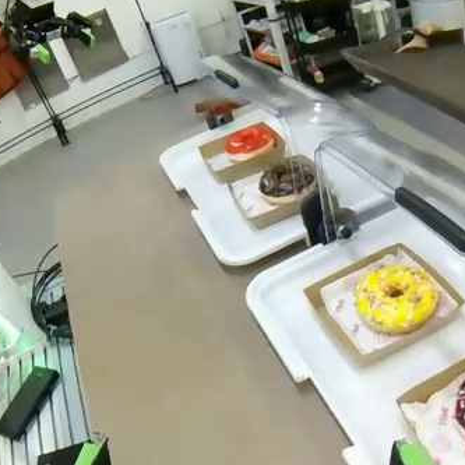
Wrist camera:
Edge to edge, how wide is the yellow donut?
93 mm
